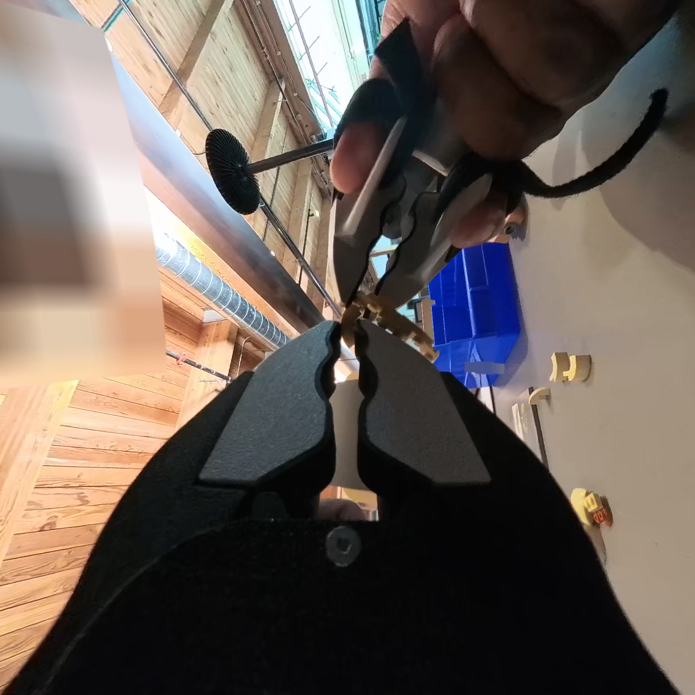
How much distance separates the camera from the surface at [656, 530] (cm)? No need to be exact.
14
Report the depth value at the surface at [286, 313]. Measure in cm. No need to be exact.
383
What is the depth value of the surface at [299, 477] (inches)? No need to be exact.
3
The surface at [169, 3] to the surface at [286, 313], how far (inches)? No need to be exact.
142
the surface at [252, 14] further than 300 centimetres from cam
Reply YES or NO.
YES
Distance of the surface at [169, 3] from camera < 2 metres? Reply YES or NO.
NO
